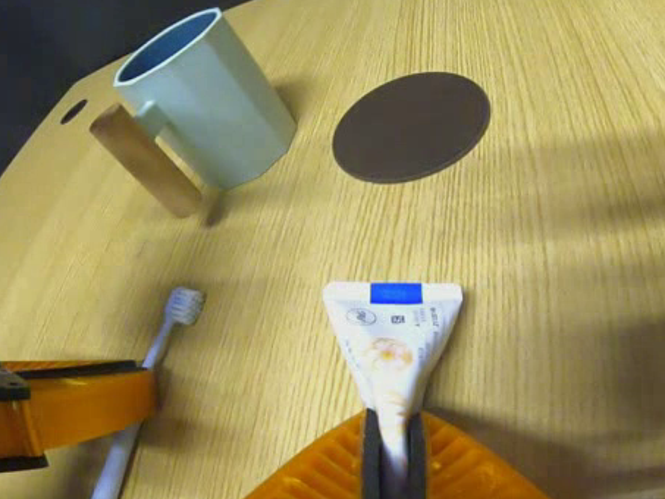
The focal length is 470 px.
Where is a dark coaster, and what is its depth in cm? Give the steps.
Pixel: (413, 124)
Endpoints: (334, 156), (488, 98)
Apparent size = sqrt((488 - 334)^2 + (156 - 98)^2) = 165 px
True size ≈ 9.4 cm
Distance = focal length * true size / apparent size = 470 * 9.4 / 165 = 26.8 cm
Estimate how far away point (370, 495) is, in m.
0.096
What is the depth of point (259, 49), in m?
0.406
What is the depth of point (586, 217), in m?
0.185
